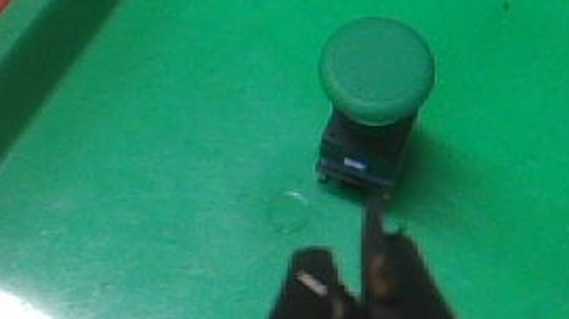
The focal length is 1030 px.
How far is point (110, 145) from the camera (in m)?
0.395
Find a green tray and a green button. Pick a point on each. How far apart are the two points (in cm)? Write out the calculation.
Green tray: at (30, 303), depth ≈ 36.3 cm
Green button: at (374, 61), depth ≈ 33.4 cm
Difference in the image plane ≈ 14.6 cm
Depth difference = 36.3 − 33.4 = 2.9 cm
Straight-line distance = √(difference in the image plane² + depth difference²) = √(14.6² + 2.9²) = 14.9 cm
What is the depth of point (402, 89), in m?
0.330
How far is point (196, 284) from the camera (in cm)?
37.0
